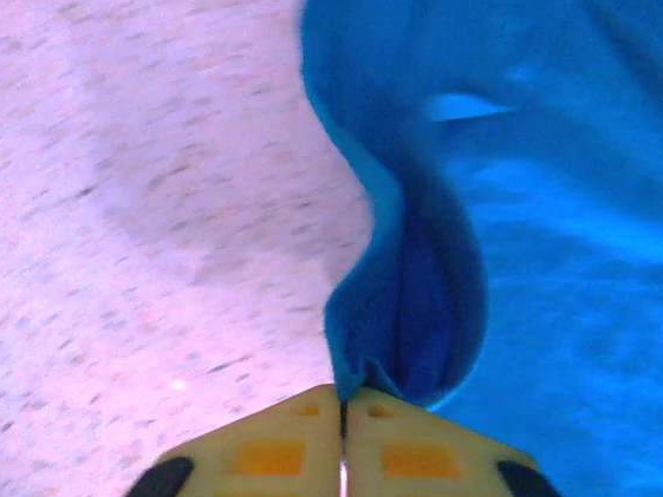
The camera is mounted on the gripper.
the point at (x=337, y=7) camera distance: 6.0 inches
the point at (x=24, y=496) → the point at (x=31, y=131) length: 5.1 inches
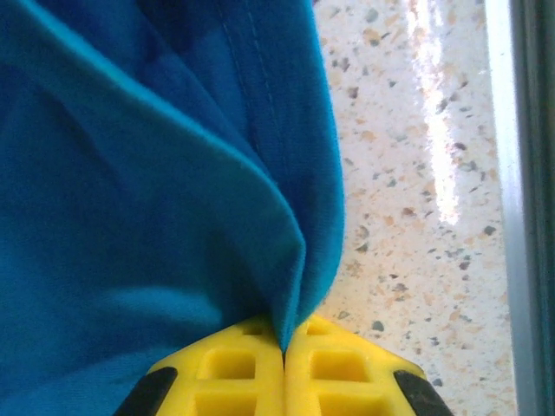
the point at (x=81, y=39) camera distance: 2.8 inches
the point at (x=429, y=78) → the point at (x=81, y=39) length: 2.9 inches
